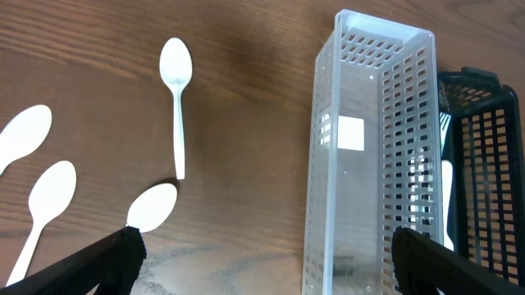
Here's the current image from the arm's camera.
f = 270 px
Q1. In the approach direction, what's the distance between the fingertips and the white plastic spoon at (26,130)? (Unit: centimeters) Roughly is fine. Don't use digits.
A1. nineteen centimetres

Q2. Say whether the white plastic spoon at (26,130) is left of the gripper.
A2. yep

